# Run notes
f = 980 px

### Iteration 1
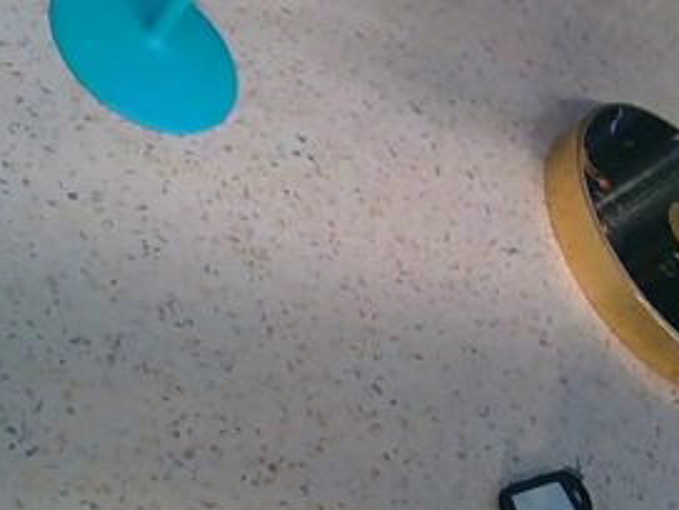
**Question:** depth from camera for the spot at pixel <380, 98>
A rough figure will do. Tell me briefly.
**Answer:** 17 inches or so.


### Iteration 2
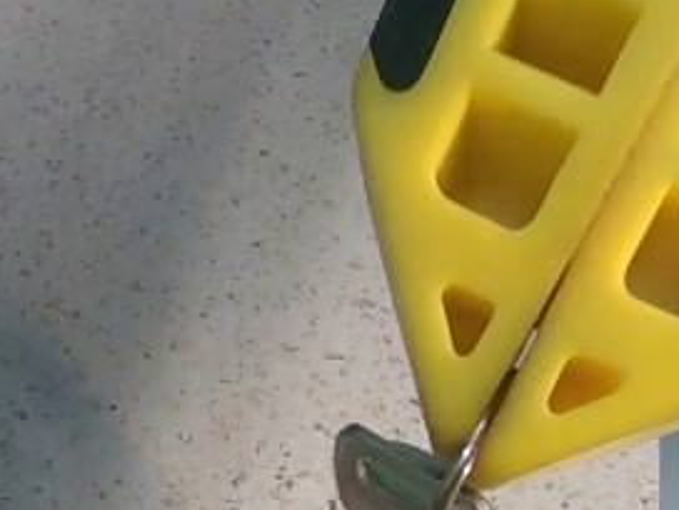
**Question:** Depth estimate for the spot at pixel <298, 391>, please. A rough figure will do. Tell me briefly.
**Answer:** 12 inches, roughly.

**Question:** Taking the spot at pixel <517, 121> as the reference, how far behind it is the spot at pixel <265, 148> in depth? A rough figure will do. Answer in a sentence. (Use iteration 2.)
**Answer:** The spot at pixel <265, 148> is farther by 11 inches.

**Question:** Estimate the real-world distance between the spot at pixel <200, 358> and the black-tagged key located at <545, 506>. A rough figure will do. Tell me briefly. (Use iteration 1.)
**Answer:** About 6 inches apart.

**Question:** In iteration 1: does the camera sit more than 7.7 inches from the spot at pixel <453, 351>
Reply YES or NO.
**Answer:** YES

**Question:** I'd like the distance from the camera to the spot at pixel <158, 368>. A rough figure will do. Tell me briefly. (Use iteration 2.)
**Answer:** About 12 inches from the camera.

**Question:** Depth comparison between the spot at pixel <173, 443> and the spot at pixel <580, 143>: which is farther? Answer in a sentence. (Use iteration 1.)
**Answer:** The spot at pixel <580, 143>, it's more distant.

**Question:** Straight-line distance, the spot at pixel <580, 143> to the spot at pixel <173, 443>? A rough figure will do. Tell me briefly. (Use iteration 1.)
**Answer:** roughly 11 inches

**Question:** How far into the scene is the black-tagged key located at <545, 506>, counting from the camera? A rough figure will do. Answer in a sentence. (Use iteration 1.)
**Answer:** The camera is 14 inches from the black-tagged key located at <545, 506>.

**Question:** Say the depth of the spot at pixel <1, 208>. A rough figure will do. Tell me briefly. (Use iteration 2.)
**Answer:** Close to 13 inches.

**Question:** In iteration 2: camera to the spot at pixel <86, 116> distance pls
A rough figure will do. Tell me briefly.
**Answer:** Around 15 inches.

